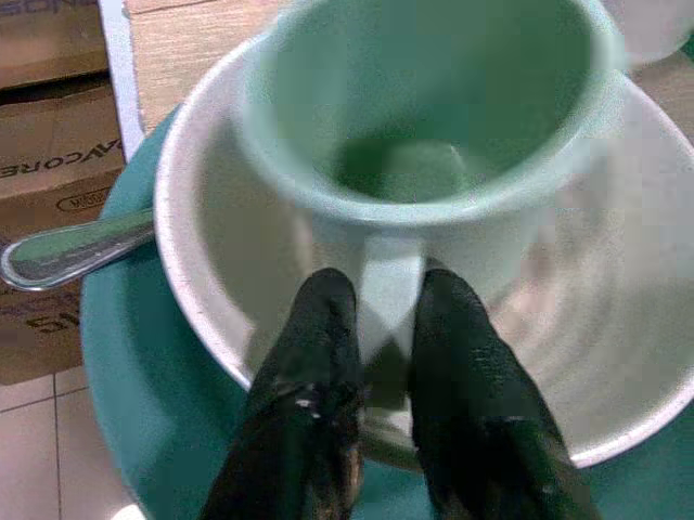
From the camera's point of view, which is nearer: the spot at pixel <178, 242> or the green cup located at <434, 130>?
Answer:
It looks like the spot at pixel <178, 242> is nearer.
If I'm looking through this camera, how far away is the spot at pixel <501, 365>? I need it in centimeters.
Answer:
It's 6.4 cm away.
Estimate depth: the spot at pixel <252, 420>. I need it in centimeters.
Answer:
About 6.1 cm.
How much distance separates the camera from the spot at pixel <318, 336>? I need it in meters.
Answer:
I'd say 0.069 m.
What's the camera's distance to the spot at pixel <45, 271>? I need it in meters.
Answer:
Maybe 0.134 m.
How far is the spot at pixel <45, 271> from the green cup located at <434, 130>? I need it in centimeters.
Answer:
It comes to 13.0 cm.
